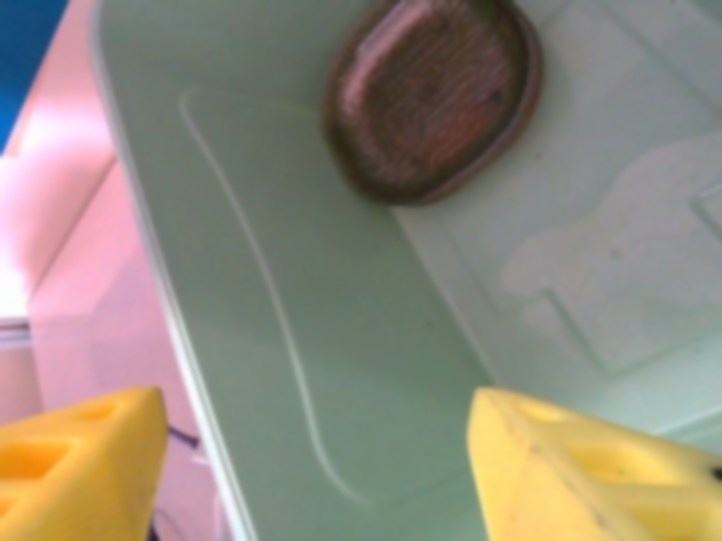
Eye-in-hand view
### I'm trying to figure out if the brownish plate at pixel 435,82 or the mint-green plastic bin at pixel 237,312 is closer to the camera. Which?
mint-green plastic bin

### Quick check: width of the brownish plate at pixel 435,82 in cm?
14.7

